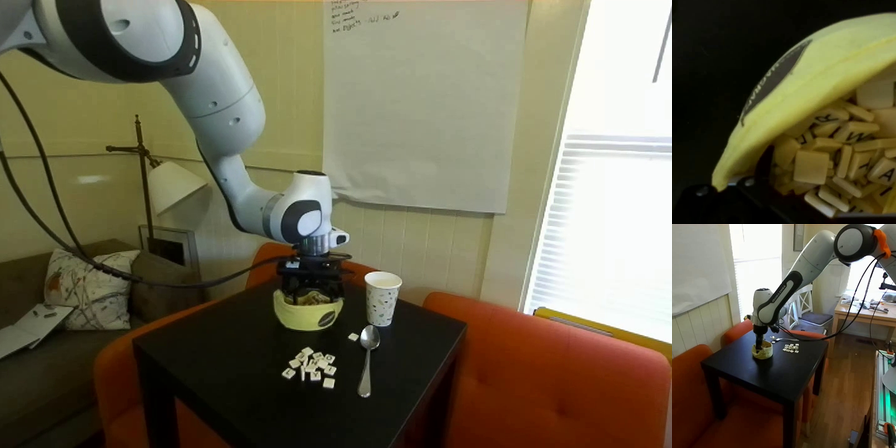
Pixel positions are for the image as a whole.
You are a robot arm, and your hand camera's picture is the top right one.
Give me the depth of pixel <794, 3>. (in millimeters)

139 millimeters.

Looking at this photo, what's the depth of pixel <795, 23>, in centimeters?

14.3 centimeters.

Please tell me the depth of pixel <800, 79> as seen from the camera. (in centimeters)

11.2 centimeters.

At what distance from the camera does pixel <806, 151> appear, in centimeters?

14.2 centimeters.

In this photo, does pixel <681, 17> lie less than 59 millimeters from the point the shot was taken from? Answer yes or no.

No.

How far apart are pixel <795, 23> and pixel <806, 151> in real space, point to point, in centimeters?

6.8 centimeters.

